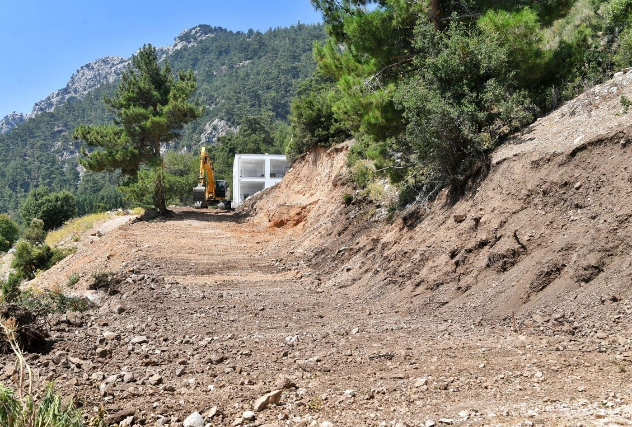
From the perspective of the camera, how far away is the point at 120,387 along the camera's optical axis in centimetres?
427

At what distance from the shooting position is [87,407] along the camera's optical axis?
12.4 feet

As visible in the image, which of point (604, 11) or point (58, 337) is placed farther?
point (604, 11)

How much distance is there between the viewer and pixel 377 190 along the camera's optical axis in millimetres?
13195

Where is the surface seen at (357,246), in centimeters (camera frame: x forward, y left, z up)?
(1115, -97, -77)

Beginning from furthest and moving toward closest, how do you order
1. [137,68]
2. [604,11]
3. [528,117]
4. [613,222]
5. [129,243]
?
[137,68] > [129,243] > [604,11] > [528,117] > [613,222]

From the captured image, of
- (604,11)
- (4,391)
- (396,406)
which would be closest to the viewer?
(4,391)

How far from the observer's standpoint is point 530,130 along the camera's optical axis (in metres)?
8.63

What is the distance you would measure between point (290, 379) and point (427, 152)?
6126 mm

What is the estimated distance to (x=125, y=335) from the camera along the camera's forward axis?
6.02 metres

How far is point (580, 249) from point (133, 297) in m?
7.06

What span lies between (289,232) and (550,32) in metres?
11.0

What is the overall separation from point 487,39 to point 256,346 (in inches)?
287

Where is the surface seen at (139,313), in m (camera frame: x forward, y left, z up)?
(7.57, 2.79, -1.59)

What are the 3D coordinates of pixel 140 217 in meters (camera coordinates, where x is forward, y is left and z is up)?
(23.66, 8.69, -0.20)

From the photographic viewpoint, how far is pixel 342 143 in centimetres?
2123

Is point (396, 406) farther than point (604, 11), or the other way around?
point (604, 11)

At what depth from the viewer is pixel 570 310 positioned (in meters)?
5.00

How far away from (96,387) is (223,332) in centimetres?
232

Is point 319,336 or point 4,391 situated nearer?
point 4,391

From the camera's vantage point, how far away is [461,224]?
784cm

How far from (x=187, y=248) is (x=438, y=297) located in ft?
32.6

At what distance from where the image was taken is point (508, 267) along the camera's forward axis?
6340mm
